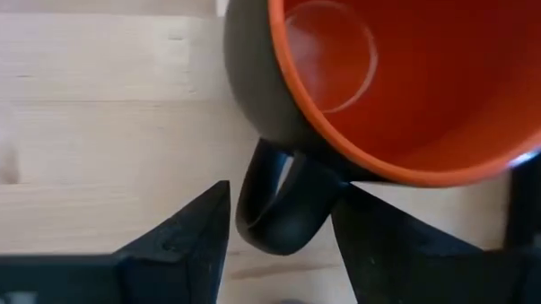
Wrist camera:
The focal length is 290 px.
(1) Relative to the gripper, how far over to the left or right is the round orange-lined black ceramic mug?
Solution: Right by 0.046 metres.
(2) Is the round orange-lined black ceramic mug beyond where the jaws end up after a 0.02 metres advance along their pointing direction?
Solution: Yes.
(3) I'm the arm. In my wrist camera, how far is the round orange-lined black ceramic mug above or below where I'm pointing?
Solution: Up by 0.041 metres.
